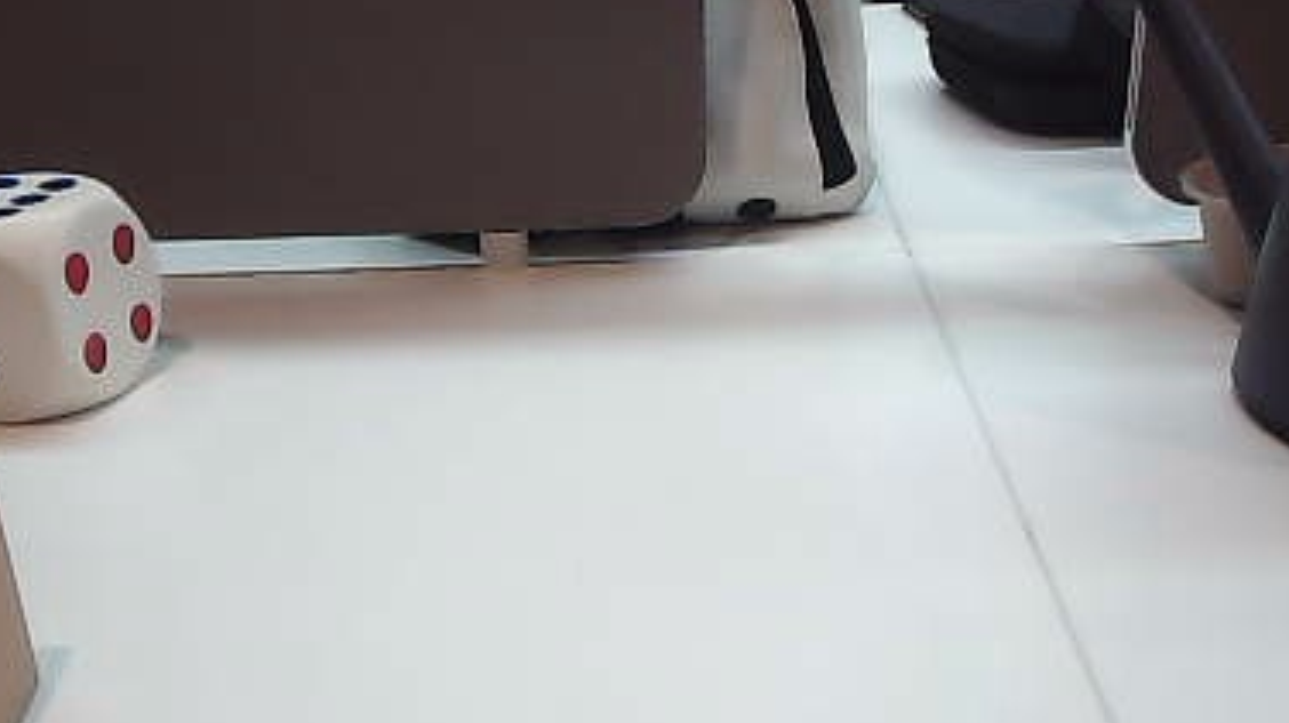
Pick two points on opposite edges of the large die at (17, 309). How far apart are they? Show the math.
Physical size: about 10.4 cm
Edges: (17, 173), (17, 419)
Apparent size = 419 - 173 = 246 px
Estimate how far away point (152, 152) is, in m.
0.75
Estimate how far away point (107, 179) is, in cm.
75.9
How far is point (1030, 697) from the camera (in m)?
0.42
